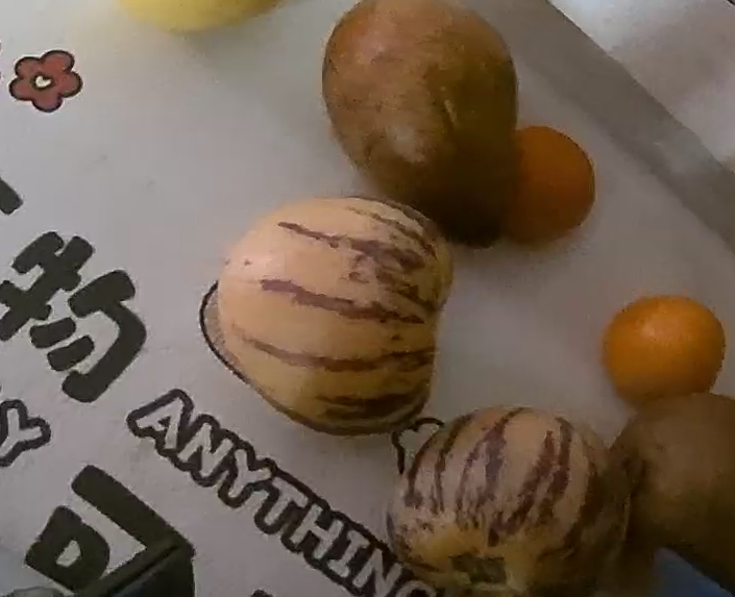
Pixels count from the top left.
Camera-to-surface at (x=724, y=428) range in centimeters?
17.2 centimetres
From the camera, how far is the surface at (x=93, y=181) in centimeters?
19.6 centimetres
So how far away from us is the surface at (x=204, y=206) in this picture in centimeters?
20.3 centimetres
